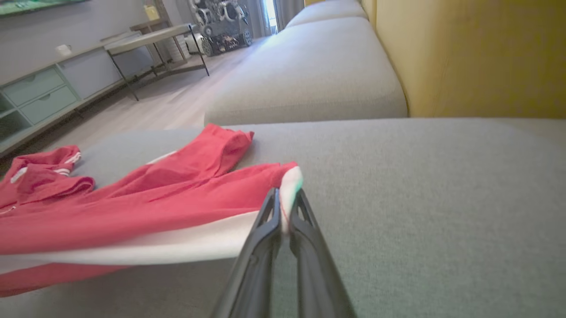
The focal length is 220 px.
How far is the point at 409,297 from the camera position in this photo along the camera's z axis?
6.16 inches

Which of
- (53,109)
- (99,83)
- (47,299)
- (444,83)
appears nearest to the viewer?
(47,299)

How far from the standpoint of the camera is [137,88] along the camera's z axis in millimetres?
2377

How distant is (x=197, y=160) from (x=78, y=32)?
2947 millimetres

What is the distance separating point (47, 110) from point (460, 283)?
251.5 cm

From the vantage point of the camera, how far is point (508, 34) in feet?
1.071

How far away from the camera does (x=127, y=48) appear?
69.53 inches

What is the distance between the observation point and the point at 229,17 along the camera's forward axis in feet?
9.406

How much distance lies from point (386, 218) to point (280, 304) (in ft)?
0.401

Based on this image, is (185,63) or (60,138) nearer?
(60,138)

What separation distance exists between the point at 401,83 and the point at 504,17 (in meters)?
0.263

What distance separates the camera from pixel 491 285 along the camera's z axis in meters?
0.151

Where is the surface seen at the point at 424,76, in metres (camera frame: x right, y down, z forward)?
(0.297, -0.210, 0.449)

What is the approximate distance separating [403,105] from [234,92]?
1.487 ft

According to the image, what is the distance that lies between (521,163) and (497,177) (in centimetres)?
4.6

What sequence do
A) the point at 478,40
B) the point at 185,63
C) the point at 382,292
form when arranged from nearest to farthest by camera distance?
the point at 382,292 → the point at 478,40 → the point at 185,63

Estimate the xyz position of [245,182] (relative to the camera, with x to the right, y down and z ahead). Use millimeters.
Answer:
(-32, 5, 185)

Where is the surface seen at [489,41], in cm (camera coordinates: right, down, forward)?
(34.3, -22.4, 34.1)

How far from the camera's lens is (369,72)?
0.578m

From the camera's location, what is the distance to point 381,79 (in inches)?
21.57

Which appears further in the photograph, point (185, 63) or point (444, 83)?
point (185, 63)

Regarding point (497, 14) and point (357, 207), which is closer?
point (357, 207)

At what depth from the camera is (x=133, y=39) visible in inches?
71.72
